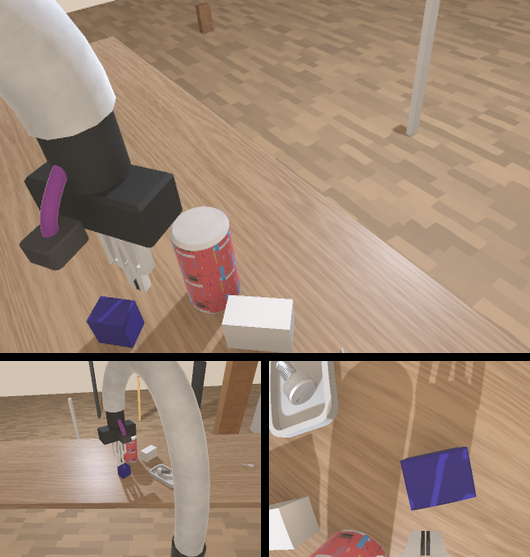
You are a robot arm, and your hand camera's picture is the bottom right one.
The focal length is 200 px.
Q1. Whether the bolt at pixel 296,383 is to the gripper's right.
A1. No

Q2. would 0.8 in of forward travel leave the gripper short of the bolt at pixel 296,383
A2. No

